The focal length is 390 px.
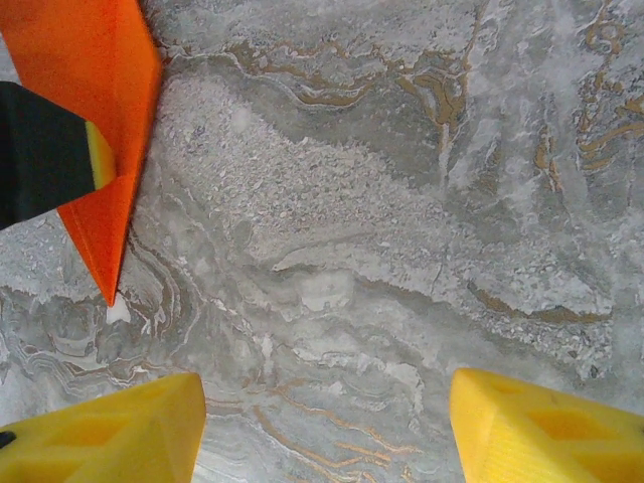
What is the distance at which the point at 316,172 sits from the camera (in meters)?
0.165

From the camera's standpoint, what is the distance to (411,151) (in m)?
0.146

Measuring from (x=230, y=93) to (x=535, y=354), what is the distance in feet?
0.561

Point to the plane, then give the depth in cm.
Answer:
(102,70), 24.1 cm

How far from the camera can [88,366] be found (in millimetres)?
228

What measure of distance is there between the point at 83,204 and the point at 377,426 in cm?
20.0

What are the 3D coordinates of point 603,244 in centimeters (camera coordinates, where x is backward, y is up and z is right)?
(-11.5, -0.1, 8.3)

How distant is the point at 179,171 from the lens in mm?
205

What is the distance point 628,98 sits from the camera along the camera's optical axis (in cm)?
11.5

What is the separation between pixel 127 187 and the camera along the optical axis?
0.222 metres

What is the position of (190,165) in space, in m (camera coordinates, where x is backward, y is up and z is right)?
(-0.202, 0.039, -0.068)

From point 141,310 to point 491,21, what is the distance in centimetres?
20.7

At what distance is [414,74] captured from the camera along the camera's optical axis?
14.8 centimetres

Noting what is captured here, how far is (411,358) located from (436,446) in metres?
0.030

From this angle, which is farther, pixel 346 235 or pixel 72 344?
pixel 72 344

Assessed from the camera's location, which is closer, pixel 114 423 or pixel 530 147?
pixel 114 423

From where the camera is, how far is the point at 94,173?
19.6 cm

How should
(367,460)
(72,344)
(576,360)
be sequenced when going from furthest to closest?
(72,344) → (367,460) → (576,360)
